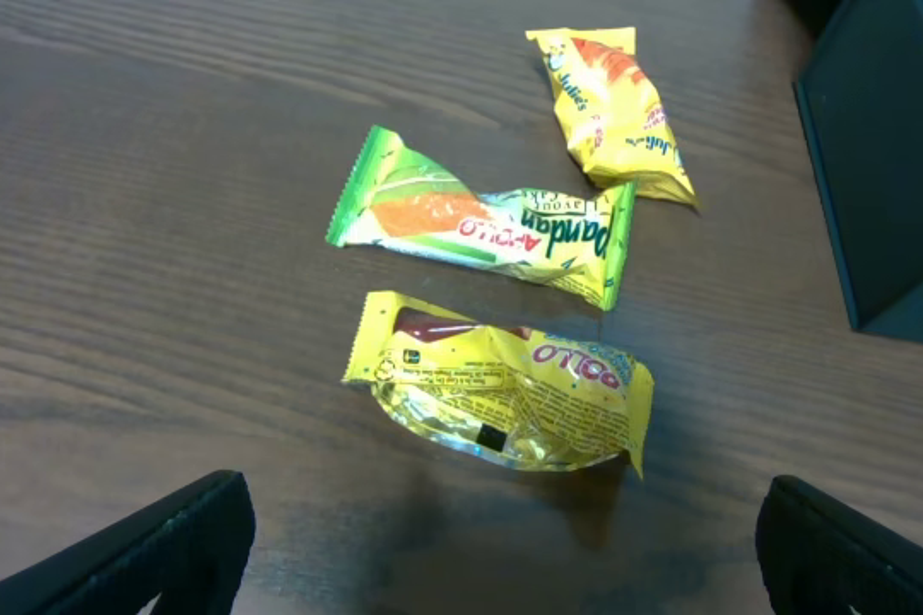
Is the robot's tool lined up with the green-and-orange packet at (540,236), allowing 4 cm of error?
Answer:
Yes.
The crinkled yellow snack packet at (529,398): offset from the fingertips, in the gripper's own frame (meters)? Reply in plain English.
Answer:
Using the gripper's own axes, the move from the fingertips to the crinkled yellow snack packet at (529,398) is 0.010 m to the right, 0.036 m down and 0.082 m forward.
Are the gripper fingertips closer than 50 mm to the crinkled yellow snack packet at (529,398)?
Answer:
No.
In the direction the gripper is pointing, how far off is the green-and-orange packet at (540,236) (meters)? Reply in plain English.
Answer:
Only counting the approach direction, the green-and-orange packet at (540,236) is forward of the fingertip plane by 0.143 m.
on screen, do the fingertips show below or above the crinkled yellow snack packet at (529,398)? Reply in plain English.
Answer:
The fingertips appear below the crinkled yellow snack packet at (529,398) in the picture.
